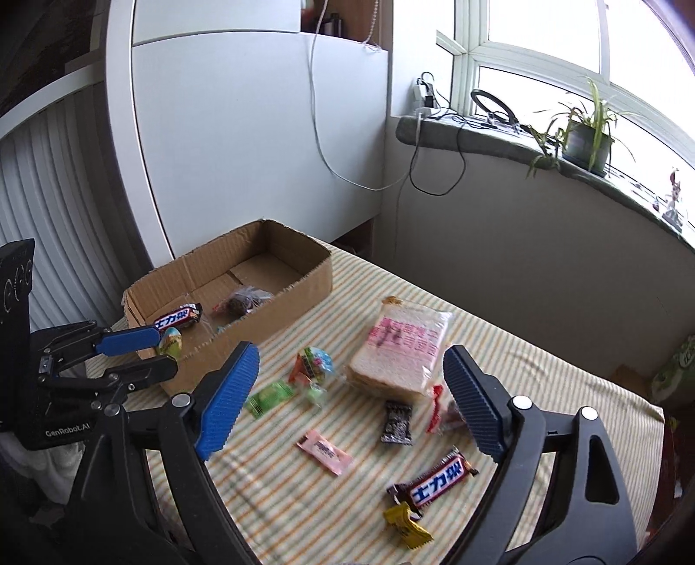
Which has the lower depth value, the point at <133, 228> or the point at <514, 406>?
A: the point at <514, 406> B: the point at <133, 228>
A

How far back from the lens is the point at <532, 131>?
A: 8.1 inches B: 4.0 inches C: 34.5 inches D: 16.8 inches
D

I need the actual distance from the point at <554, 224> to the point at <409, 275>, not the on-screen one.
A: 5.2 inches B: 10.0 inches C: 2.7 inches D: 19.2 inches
D

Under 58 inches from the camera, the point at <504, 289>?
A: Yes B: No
A

